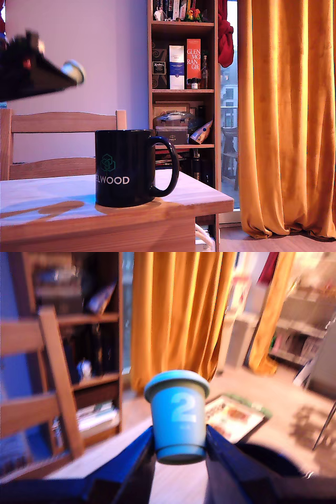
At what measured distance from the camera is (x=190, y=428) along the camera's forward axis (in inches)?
4.33

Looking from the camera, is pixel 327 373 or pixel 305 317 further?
pixel 305 317

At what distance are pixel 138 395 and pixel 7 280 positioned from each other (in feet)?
3.662

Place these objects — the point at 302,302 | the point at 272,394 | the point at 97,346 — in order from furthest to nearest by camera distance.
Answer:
the point at 302,302 > the point at 272,394 > the point at 97,346

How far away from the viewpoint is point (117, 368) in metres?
1.277

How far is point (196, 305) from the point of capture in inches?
66.14

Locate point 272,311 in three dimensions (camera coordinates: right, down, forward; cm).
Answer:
(94.6, -63.1, 219.9)

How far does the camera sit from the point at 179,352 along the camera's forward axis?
183.0 centimetres

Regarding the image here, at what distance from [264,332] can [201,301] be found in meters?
0.949

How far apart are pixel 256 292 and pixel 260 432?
4.459 feet

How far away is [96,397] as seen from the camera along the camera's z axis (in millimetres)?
1263

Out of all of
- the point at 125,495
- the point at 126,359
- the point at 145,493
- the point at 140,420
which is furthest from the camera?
the point at 126,359

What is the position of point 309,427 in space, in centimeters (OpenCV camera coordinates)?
(100.8, 34.0, 171.3)

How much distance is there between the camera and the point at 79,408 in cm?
121.5

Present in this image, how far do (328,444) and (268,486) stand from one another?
6.103 feet

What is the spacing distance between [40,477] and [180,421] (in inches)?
17.49

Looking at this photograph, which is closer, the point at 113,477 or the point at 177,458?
the point at 113,477

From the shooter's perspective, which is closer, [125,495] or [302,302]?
[125,495]

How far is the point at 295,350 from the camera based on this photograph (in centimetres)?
275.6

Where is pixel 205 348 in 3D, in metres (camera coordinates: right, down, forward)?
(0.284, -0.251, 1.880)

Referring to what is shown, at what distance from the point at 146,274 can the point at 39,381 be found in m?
0.803

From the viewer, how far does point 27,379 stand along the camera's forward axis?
48.02 inches

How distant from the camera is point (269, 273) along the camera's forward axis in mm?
2156
